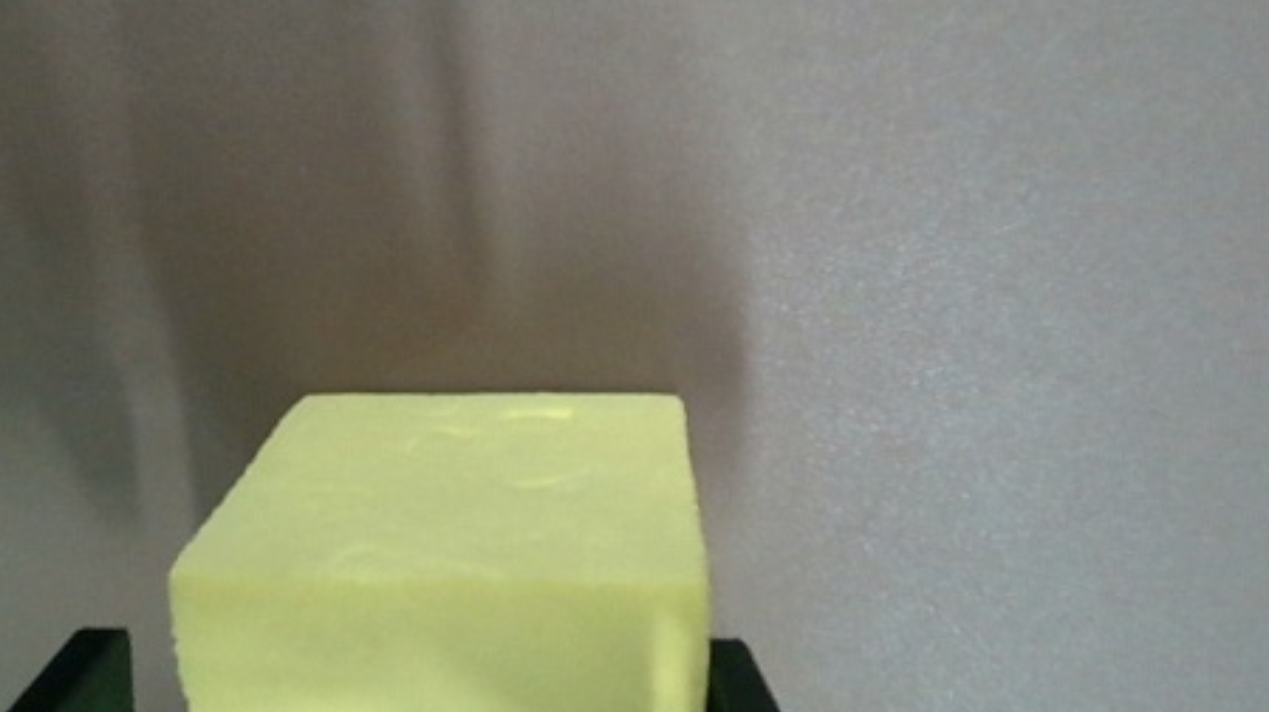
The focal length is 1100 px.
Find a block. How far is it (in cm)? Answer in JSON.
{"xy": [445, 597], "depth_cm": 12.2}
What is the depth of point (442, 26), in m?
0.163
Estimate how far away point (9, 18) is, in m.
0.168
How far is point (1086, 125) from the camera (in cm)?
15.9
